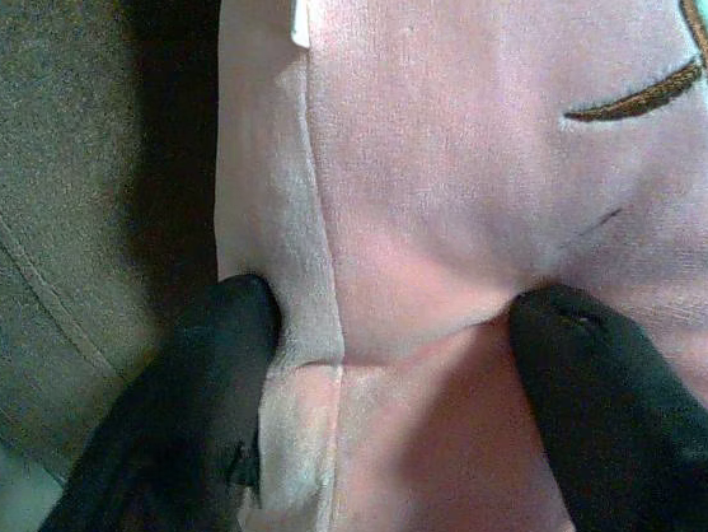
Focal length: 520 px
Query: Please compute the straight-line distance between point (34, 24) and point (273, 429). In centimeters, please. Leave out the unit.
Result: 11
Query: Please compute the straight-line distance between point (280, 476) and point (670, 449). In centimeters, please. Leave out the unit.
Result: 7
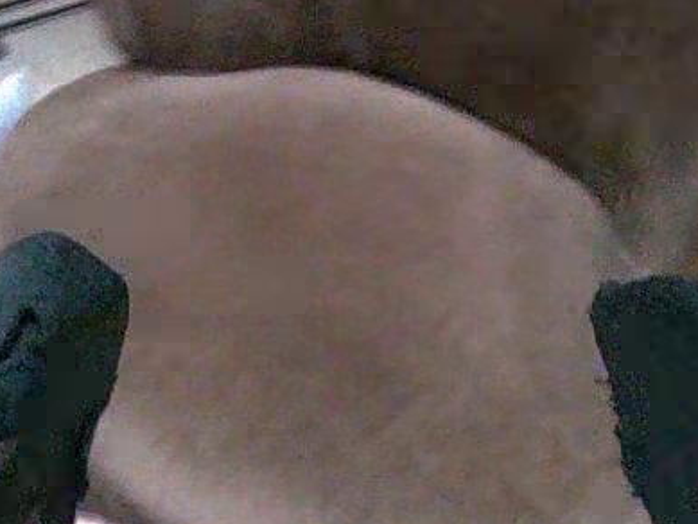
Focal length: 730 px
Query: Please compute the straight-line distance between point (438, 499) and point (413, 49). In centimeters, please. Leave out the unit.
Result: 52
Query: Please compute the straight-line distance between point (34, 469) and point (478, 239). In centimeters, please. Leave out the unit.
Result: 56
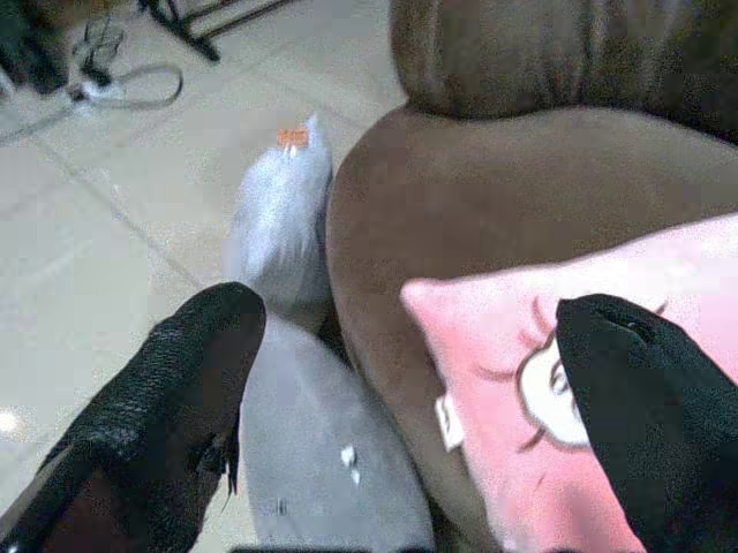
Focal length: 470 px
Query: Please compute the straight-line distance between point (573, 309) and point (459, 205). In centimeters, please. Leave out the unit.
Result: 39
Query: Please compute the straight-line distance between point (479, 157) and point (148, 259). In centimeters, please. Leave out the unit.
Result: 75
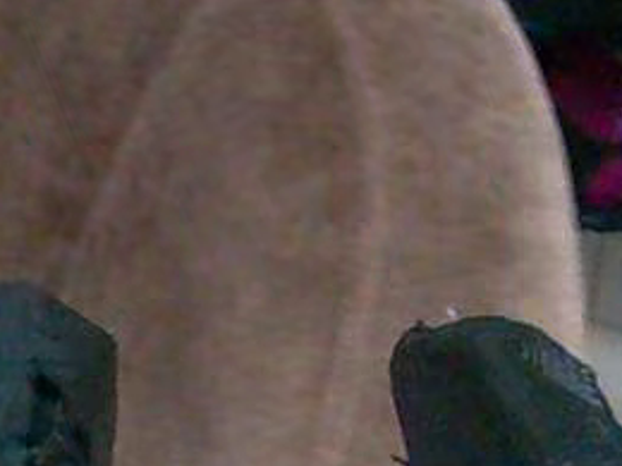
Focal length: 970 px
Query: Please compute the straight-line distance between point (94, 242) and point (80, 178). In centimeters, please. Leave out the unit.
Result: 3
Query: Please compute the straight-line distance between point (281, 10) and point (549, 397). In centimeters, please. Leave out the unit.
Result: 33
